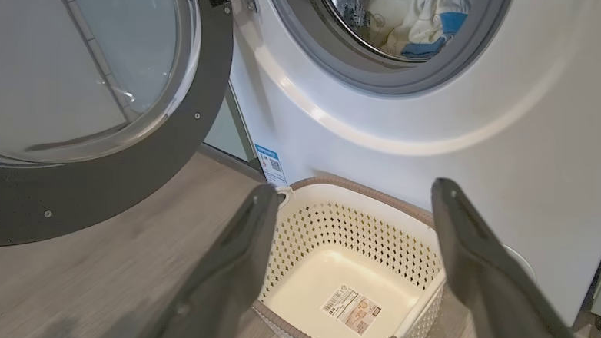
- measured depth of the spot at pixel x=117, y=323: 0.70 metres
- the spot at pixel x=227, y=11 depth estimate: 0.52 metres
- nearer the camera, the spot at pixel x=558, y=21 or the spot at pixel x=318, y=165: the spot at pixel x=558, y=21
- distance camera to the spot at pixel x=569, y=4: 0.26 metres
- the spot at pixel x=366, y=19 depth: 0.64 metres
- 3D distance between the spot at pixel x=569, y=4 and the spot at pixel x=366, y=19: 0.41 metres
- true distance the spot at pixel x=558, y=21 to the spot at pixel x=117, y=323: 0.77 metres
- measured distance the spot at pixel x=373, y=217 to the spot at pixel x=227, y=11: 0.37 metres
